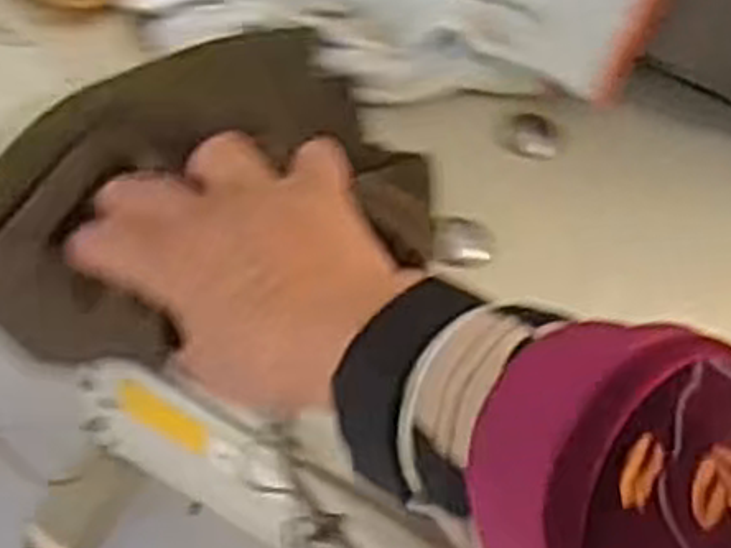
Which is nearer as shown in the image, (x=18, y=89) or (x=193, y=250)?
(x=193, y=250)

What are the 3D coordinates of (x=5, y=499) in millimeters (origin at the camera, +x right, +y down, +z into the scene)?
(-342, 215, 1170)

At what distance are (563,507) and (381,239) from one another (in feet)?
0.515

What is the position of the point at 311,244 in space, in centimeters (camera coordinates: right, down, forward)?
(-1.8, -1.0, 40.2)

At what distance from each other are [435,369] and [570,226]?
20.4cm

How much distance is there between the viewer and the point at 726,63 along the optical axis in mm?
541

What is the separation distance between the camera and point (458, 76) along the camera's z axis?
0.527m

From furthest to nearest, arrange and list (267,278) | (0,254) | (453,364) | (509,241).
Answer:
(509,241)
(0,254)
(267,278)
(453,364)

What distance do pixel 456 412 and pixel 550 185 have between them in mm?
223

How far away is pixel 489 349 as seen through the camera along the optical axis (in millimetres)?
316

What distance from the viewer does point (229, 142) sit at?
0.455m

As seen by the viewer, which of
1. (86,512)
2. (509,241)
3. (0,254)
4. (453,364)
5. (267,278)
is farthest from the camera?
(86,512)

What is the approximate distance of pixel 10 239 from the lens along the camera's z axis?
0.459 m

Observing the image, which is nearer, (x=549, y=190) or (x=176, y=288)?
(x=176, y=288)

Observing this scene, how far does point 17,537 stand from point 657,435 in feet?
3.328

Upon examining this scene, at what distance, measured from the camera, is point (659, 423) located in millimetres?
272

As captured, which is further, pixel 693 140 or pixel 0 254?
pixel 693 140

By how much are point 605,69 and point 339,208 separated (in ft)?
0.544

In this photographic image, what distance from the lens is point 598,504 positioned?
0.274 m

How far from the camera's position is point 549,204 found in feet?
1.677

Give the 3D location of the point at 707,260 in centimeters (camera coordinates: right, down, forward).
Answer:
(14.6, -0.6, 50.9)

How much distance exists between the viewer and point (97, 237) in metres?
0.453

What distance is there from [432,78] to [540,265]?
9.6 cm
